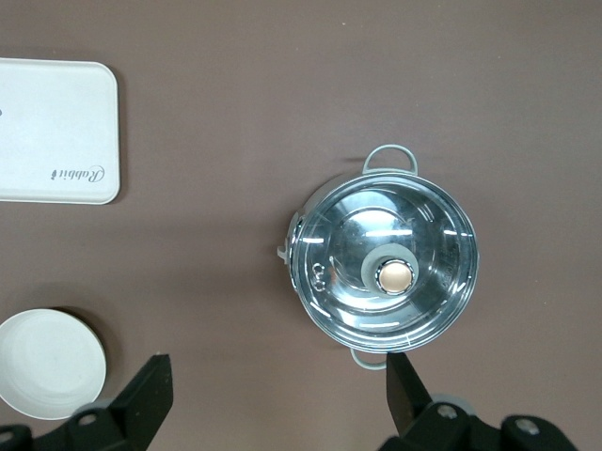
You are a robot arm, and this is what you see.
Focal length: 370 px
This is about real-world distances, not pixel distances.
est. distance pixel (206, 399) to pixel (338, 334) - 32.0 centimeters
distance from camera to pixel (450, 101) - 57.5 centimeters
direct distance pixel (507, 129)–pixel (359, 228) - 28.8 centimeters
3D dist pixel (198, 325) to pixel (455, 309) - 41.4 centimeters
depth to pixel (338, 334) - 48.2 centimeters
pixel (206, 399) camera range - 64.6 centimeters
